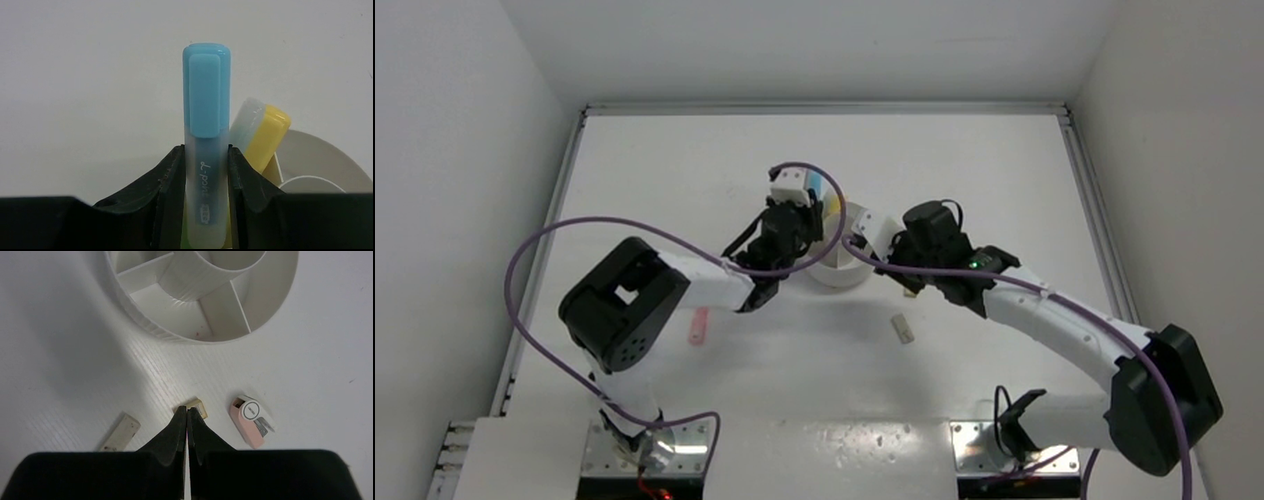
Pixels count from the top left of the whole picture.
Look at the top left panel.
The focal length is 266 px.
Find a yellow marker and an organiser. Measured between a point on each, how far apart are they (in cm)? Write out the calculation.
Yellow marker: pixel (265, 136), depth ≈ 16.2 cm
Organiser: pixel (324, 158), depth ≈ 19.4 cm
Gap in the image plane ≈ 5.3 cm
Depth gap = 19.4 − 16.2 = 3.2 cm
Total distance = √(gap in the image plane² + depth gap²) = √(5.3² + 3.2²) = 6.2 cm
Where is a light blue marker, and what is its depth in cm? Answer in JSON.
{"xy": [206, 154], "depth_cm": 13.0}
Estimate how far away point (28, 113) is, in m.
0.26
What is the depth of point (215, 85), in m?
0.12
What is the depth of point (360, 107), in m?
0.34
